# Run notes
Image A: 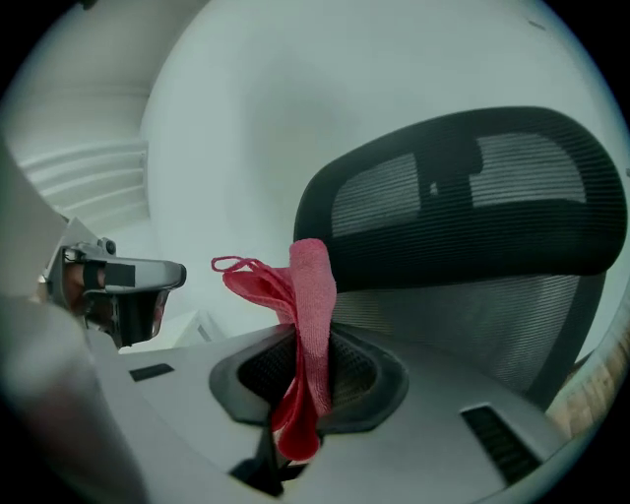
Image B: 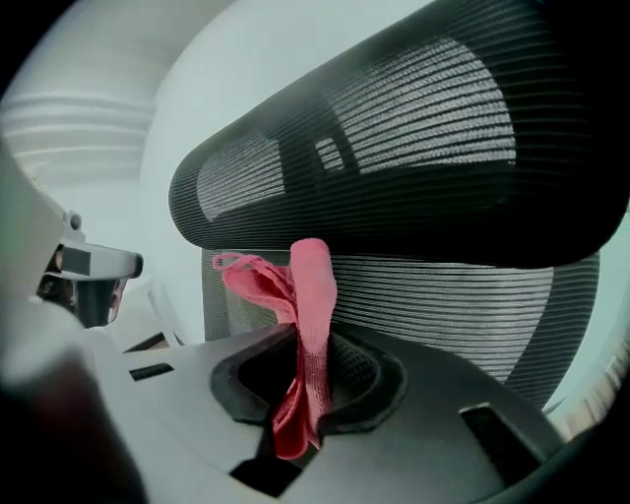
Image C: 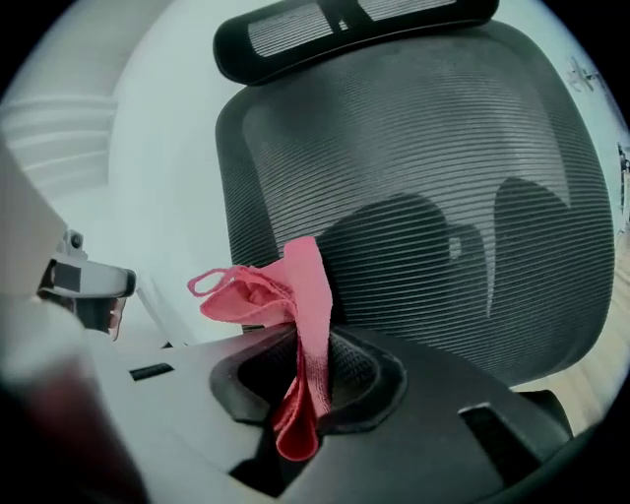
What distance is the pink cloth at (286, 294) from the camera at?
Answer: 10 centimetres from the camera.
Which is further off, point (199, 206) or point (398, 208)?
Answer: My answer is point (199, 206).
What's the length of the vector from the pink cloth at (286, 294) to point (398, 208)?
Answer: The distance is about 10 centimetres.
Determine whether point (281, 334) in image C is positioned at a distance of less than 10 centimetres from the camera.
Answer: yes
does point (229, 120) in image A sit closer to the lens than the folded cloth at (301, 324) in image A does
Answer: no
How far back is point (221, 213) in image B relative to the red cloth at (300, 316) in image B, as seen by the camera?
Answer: Depth difference is 6 centimetres.
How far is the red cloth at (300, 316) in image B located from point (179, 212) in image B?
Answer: Just about 20 centimetres.
